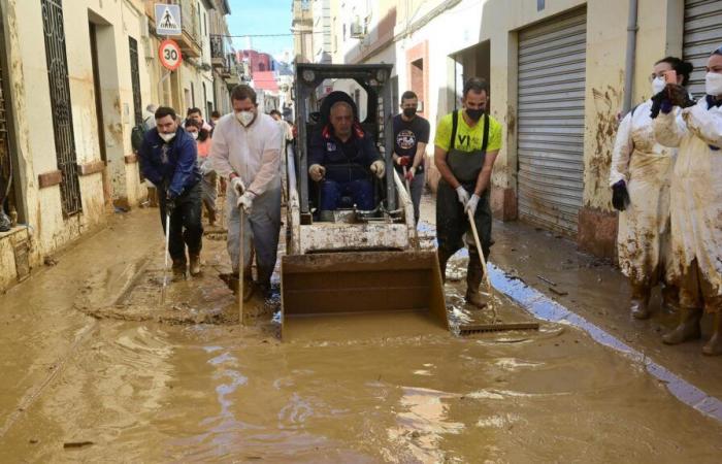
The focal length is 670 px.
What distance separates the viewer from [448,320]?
4906 mm

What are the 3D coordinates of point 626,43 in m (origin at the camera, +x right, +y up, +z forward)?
(2.63, 1.87, 6.64)

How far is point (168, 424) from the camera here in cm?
350

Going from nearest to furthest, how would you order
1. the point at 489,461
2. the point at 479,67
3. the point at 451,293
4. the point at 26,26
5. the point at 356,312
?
the point at 489,461 < the point at 356,312 < the point at 451,293 < the point at 26,26 < the point at 479,67

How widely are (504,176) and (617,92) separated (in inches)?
125

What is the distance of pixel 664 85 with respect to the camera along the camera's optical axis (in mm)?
4703

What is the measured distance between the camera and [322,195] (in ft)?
20.0

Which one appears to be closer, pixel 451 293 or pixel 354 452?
pixel 354 452

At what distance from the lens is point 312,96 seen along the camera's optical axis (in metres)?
6.53

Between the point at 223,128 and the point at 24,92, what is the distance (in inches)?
109

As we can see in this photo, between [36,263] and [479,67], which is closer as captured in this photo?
[36,263]

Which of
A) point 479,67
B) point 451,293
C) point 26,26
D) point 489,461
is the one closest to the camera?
point 489,461

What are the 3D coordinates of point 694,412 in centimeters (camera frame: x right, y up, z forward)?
(180, -97, 360)

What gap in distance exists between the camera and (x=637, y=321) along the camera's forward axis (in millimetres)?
5199

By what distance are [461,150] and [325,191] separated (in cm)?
129

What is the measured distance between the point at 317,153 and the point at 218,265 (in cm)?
214

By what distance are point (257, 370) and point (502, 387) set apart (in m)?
1.53

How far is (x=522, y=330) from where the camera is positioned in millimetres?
4953

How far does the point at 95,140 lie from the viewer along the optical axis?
10.4 meters

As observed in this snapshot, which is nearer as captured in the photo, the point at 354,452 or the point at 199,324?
the point at 354,452

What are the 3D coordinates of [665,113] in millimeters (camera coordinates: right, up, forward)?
(2105, 815, 4621)

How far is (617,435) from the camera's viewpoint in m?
3.33

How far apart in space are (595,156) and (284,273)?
13.4ft
